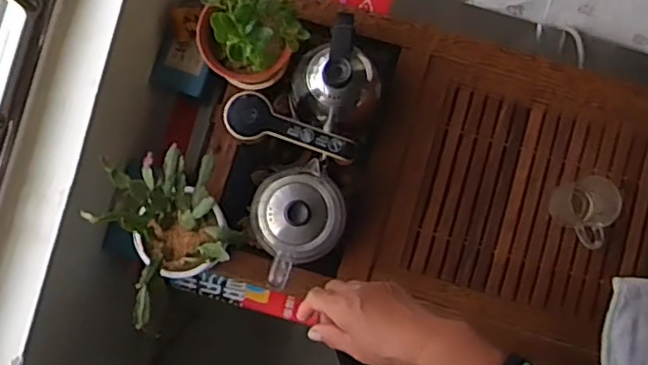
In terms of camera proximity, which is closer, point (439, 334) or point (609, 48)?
point (439, 334)

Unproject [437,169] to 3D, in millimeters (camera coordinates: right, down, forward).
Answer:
(175, -20, 953)

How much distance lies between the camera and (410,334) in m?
0.52

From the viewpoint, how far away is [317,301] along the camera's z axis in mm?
590

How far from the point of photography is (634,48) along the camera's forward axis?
1.04 meters

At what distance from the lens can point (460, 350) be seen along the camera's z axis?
1.656 ft

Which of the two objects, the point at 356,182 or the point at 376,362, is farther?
the point at 356,182

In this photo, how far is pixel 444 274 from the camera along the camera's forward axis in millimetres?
931

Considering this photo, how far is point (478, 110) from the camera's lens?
0.95m

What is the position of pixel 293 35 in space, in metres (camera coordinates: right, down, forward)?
(-0.041, -0.196, 0.822)

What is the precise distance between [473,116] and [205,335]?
746mm

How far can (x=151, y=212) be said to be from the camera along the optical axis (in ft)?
2.69

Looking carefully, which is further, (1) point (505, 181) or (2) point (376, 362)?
(1) point (505, 181)

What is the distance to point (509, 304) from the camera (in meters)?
0.93

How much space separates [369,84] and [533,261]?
0.37m

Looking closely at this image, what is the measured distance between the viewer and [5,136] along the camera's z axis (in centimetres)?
64.7

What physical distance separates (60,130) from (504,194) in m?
0.64

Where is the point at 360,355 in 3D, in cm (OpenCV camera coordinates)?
(3.3, 15.4, 55.8)

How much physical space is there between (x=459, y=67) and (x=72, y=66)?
1.824 feet

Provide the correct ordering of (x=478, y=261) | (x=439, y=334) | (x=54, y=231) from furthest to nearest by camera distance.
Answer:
(x=478, y=261) → (x=54, y=231) → (x=439, y=334)

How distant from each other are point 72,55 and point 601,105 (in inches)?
30.14

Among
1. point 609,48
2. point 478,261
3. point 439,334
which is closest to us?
point 439,334

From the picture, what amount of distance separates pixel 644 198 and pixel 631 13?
332mm
